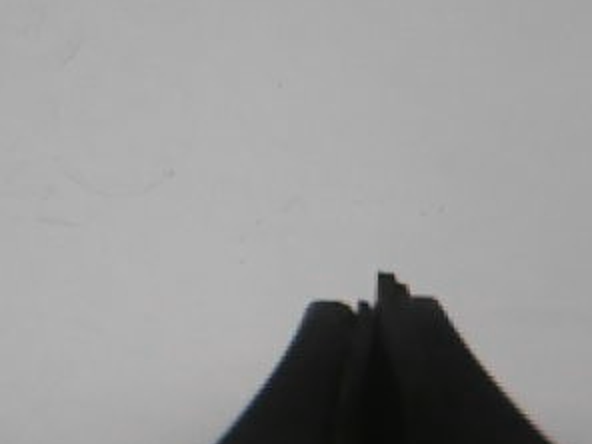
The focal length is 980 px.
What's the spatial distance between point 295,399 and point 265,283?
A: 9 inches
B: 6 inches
A
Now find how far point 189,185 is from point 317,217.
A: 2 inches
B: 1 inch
A
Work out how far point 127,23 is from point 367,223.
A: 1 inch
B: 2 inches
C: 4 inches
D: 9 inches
C
